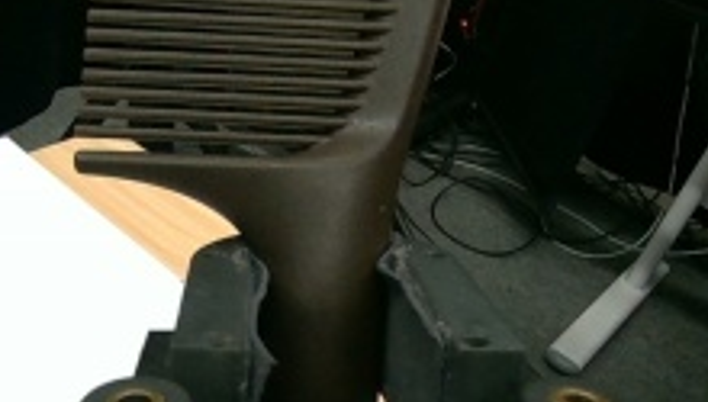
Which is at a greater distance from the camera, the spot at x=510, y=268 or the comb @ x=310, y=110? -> spot at x=510, y=268
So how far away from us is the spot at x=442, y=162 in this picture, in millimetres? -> 1931
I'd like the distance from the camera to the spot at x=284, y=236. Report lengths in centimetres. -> 9.5
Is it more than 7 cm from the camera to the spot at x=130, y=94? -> Yes
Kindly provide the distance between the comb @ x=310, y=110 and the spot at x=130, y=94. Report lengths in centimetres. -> 2.5
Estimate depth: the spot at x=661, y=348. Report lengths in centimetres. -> 150.0
